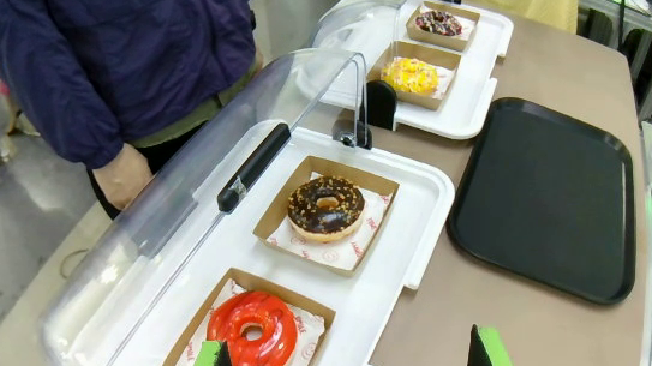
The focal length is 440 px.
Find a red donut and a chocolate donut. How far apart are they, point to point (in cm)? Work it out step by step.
Red donut: pixel (257, 358), depth ≈ 39.4 cm
Chocolate donut: pixel (326, 208), depth ≈ 51.5 cm
Difference in the image plane ≈ 15.8 cm
Depth difference = 51.5 - 39.4 = 12.1 cm
Straight-line distance = √(difference in the image plane² + depth difference²) = √(15.8² + 12.1²) = 19.9 cm
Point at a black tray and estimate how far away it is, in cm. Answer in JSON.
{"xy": [545, 198], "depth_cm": 55.1}
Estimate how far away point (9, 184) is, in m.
1.922
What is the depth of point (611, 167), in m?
0.587
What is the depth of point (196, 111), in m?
0.718
